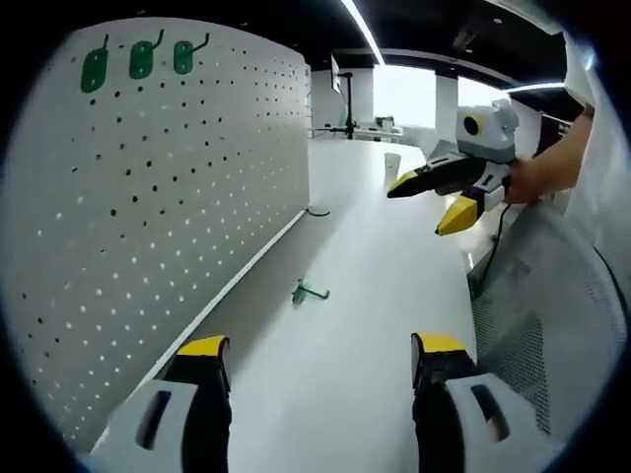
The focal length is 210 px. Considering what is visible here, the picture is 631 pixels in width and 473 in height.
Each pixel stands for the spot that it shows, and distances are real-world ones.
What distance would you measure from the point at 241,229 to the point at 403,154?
127.1 cm

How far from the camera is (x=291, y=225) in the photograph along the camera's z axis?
0.441 metres

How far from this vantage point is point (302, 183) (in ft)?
1.473

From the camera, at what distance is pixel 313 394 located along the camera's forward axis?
0.543ft

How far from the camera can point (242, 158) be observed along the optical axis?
26.1 cm

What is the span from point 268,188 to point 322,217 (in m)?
0.167

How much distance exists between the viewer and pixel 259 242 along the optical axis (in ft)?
1.143

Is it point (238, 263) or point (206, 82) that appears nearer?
point (206, 82)

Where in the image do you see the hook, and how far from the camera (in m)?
[307, 291], 0.276 m

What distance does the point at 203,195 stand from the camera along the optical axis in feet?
0.705

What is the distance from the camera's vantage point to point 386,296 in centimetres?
27.3

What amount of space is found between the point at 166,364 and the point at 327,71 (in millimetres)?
5619

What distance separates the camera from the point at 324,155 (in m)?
1.094

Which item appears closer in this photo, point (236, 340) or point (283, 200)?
point (236, 340)

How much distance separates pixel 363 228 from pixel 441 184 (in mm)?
214

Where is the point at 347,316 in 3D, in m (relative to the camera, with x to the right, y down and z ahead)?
(0.036, 0.095, 0.248)

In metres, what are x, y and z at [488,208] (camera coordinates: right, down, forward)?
(0.173, -0.033, 0.159)

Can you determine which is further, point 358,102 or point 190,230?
point 358,102
